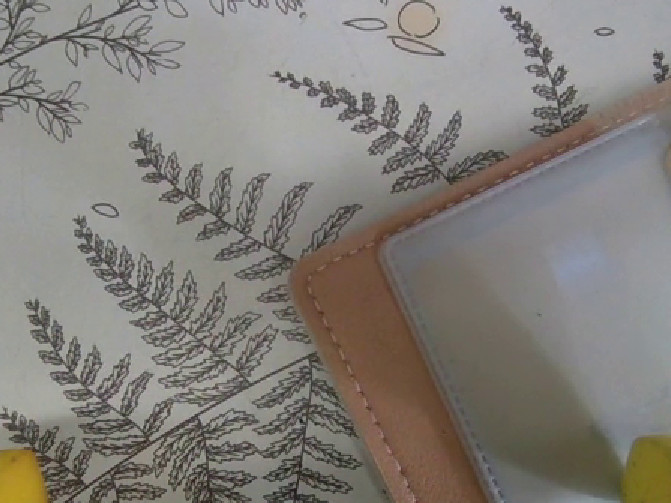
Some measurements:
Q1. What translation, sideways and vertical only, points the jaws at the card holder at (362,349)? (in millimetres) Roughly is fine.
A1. 5 millimeters right and 12 millimeters up

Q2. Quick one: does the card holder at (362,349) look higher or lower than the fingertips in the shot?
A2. Higher

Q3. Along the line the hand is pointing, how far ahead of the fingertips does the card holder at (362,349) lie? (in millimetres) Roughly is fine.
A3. Around 17 millimeters

